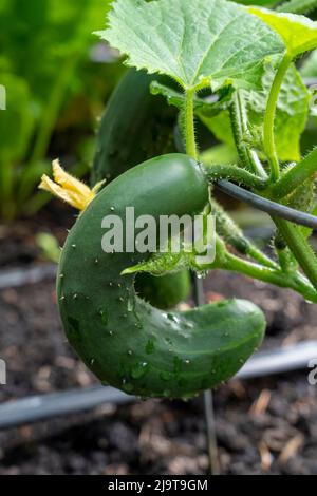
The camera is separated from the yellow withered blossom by 68.0 cm.
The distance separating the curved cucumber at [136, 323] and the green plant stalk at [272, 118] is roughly 14.3 cm.
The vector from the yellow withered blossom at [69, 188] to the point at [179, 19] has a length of 11.8 cm.
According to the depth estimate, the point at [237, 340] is 70.8 cm from the camera.
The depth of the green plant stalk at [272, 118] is 64.2 cm.
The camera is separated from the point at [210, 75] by 62.9 cm.
